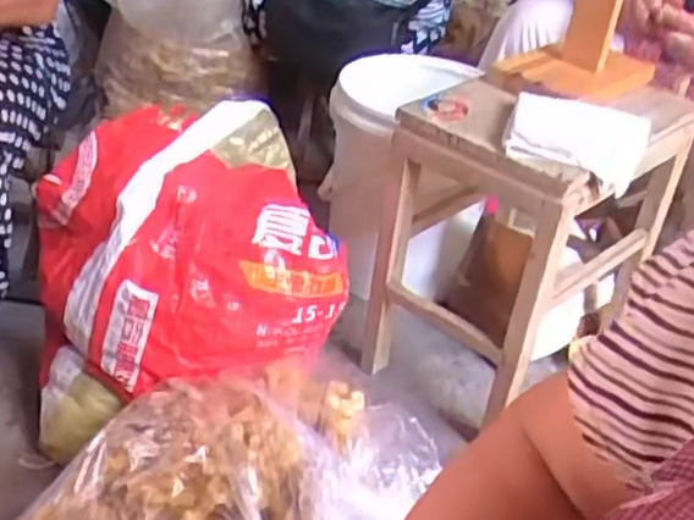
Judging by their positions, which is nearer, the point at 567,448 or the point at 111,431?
the point at 567,448

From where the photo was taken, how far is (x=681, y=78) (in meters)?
1.29

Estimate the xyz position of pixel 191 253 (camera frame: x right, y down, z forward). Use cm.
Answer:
(-19.1, -0.8, 102.8)

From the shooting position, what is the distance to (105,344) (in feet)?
3.46

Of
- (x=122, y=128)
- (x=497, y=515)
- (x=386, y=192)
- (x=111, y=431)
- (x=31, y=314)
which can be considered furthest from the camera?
(x=31, y=314)

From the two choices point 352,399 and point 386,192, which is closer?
point 352,399

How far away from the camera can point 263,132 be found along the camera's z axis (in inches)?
47.82

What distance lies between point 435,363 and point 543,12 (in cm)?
59.4

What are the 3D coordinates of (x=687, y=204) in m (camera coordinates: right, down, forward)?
(0.514, -0.084, 1.298)

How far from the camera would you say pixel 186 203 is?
106.7 centimetres

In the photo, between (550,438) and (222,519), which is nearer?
(550,438)

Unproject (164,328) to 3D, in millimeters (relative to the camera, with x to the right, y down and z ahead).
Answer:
(-223, 84, 1023)

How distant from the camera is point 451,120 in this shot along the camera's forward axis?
1045 mm

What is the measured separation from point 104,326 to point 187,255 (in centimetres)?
14.2

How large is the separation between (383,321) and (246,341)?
29.3 centimetres

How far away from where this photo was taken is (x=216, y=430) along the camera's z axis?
90.9 cm

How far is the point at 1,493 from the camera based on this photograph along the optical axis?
1074mm

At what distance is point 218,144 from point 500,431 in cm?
86.0

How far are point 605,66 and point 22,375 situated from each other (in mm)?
950

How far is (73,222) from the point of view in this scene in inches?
42.17

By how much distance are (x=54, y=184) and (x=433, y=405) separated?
2.049 feet

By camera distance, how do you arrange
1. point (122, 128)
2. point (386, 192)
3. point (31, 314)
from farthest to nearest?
point (31, 314) → point (386, 192) → point (122, 128)

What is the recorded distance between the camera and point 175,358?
3.409 feet
